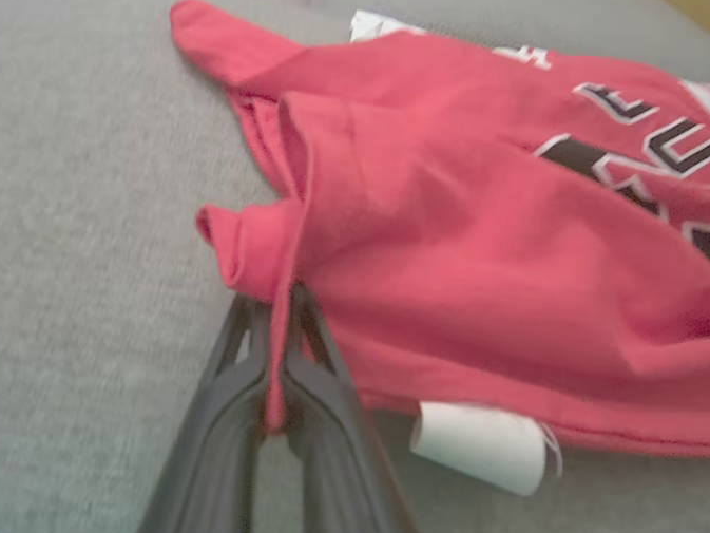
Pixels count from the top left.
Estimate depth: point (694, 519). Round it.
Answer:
Point (694, 519) appears at a camera distance of 0.14 m.
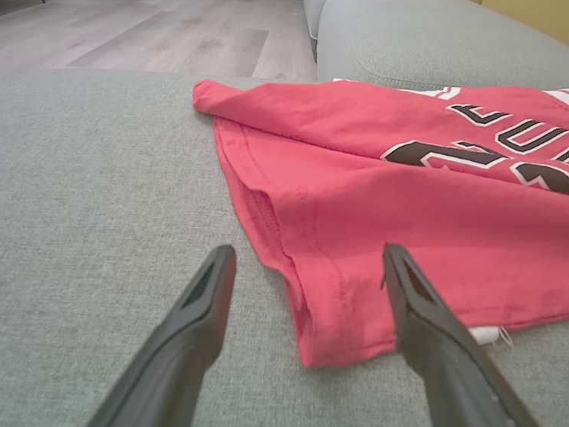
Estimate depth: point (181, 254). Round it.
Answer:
Point (181, 254) appears at a camera distance of 0.18 m.
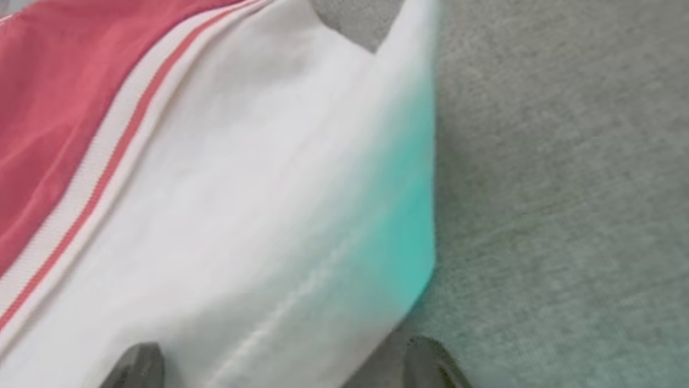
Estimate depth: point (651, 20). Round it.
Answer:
Point (651, 20) appears at a camera distance of 0.14 m.
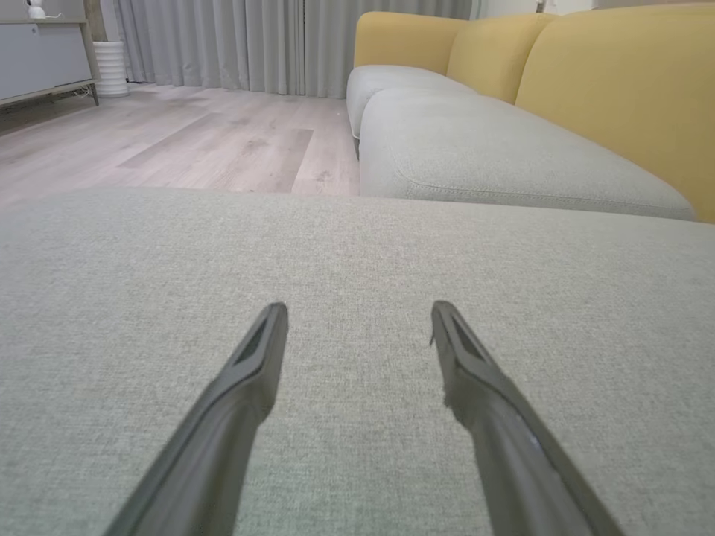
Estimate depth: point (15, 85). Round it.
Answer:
Point (15, 85) appears at a camera distance of 1.77 m.
